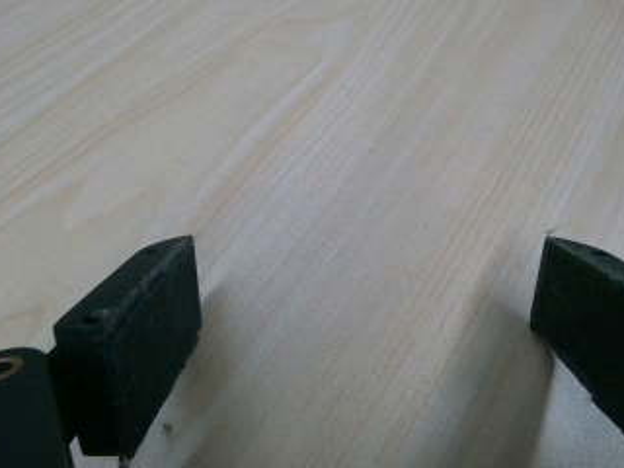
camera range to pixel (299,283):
10.7 cm
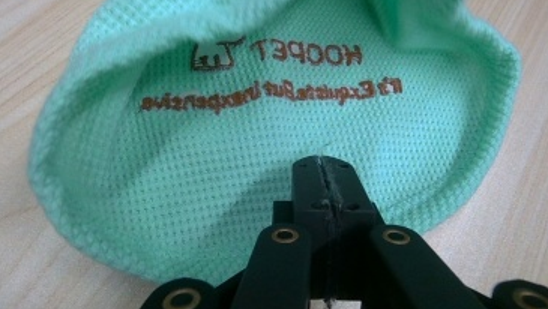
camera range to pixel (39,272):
9.7 cm
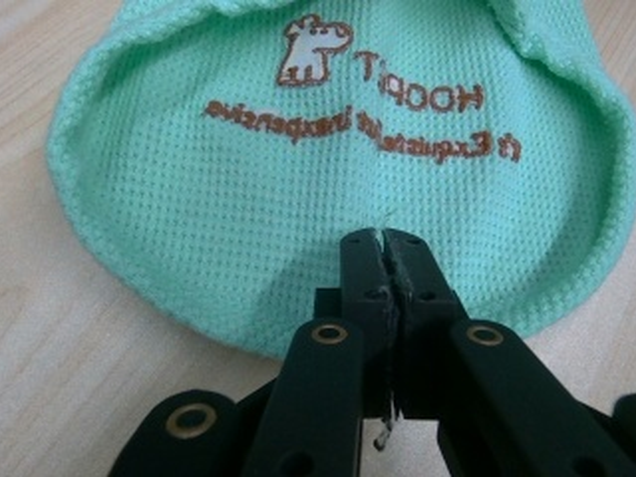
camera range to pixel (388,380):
7.3 cm
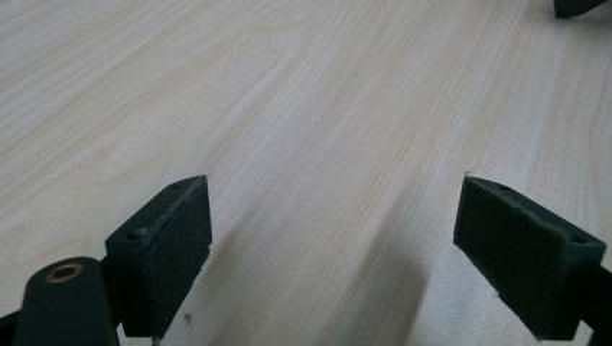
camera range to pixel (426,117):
14.3 cm
